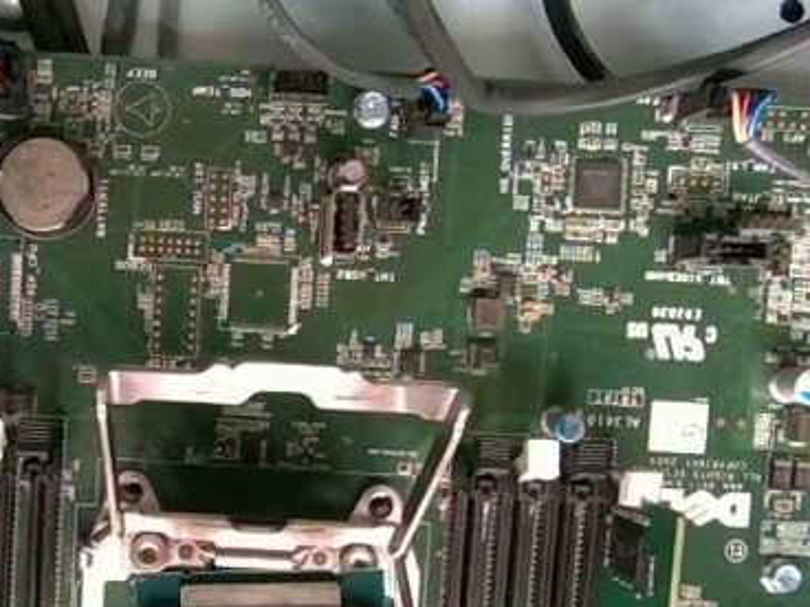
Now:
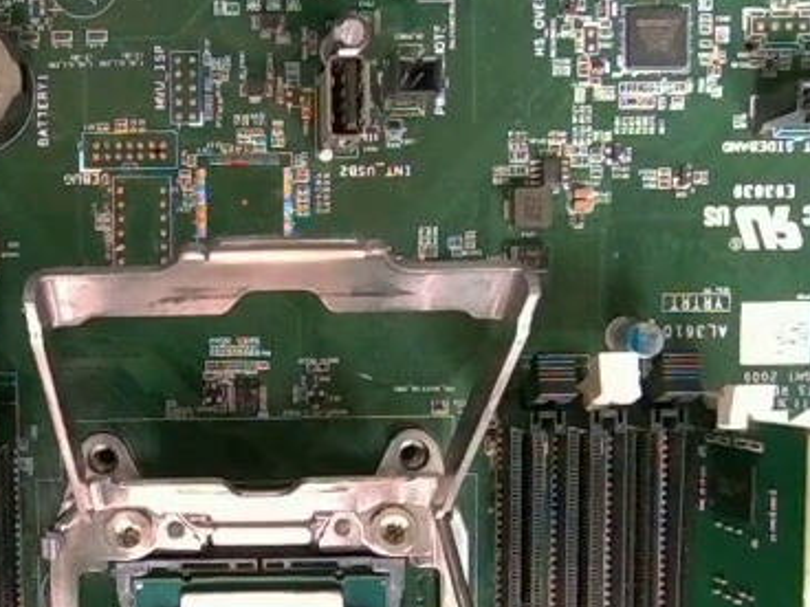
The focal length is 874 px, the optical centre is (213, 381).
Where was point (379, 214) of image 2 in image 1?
[367, 310]
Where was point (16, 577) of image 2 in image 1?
[55, 580]
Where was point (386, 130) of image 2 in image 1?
[376, 244]
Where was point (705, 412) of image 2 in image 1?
[612, 489]
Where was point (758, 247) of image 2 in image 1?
[668, 357]
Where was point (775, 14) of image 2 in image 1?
[694, 172]
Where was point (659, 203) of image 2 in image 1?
[591, 317]
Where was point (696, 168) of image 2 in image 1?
[623, 290]
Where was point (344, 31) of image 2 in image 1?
[347, 170]
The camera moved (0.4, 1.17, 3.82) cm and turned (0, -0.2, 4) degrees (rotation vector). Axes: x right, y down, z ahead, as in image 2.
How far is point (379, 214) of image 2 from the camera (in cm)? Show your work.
Same point in image 1: (367, 310)
Lens distortion: small
With the camera's turn undone = (367, 310) rotated by (0, 0.2, -4) degrees = (365, 299)
Parallax in y = 299 - 214 = 85 px
Pixels from centre = 299 - 381 = -82 px
Depth = (focal length * move down - pixels from centre * move ahead) / parallax = (874 * 1.17 - (-82) * 3.82) / 85 = (1022.58 - (-313.24)) / 85 = 1335.82 / 85 = 15.7 cm
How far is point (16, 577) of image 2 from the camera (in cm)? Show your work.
Same point in image 1: (55, 580)
Lens distortion: small
With the camera's turn undone = (55, 580) rotated by (0, 0.2, -4) degrees = (72, 590)
Parallax in x = 72 - 16 = 56 px
Pixels from centre = 72 - 213 = -141 px
Depth = (focal length * move right - pixels from centre * move ahead) / parallax = (874 * 0.4 - (-141) * 3.82) / 56 = (349.6 - (-538.62)) / 56 = 888.22 / 56 = 15.9 cm
